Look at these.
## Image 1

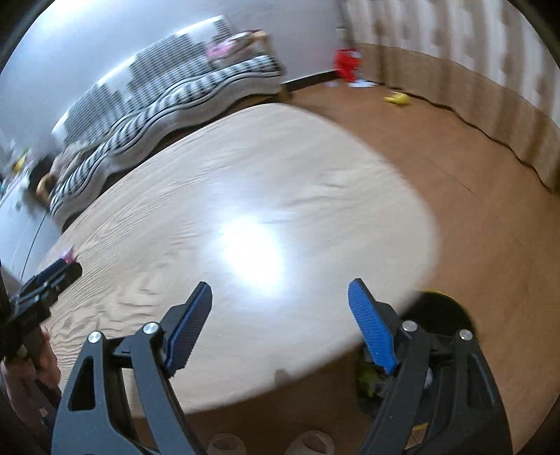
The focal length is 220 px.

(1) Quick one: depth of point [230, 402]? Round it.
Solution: About 12 cm
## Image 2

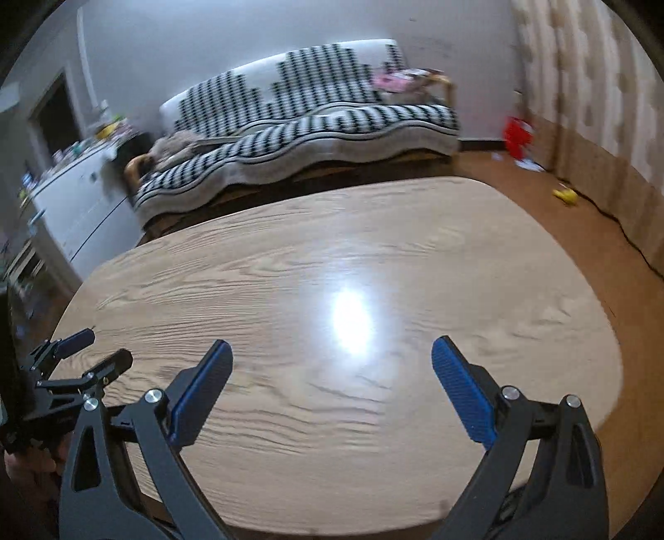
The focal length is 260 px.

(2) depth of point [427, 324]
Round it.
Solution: About 24 cm
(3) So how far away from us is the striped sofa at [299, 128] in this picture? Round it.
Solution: About 94 cm
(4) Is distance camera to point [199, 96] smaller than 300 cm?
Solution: Yes
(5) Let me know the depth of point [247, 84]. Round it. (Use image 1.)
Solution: About 87 cm
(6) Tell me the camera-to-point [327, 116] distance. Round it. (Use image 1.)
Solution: About 125 cm
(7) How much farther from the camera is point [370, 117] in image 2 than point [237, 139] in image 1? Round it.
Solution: 56 cm
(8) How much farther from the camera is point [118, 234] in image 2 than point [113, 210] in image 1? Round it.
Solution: 87 cm
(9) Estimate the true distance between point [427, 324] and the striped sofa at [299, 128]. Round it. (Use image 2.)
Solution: About 99 cm
